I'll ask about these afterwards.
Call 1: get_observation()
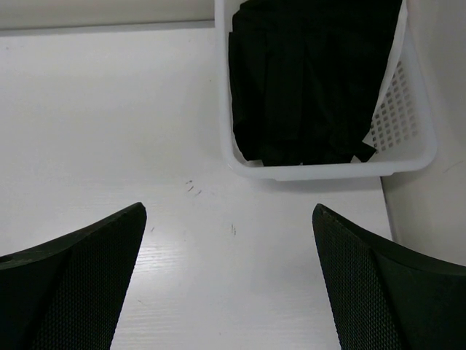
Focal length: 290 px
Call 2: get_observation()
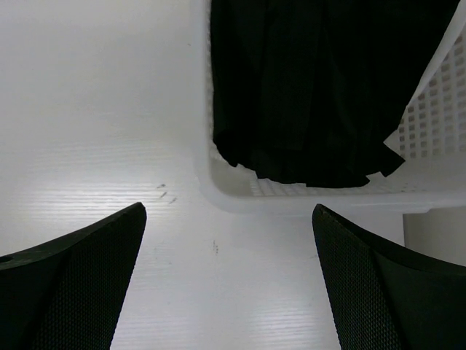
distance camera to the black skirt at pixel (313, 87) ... 26.8 cm
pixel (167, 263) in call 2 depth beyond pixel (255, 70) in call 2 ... 5.0 cm
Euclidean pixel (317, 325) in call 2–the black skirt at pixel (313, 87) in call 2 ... 27.4 cm
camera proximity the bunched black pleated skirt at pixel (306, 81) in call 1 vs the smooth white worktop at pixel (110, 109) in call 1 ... the bunched black pleated skirt
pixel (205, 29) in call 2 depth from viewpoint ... 25.4 cm
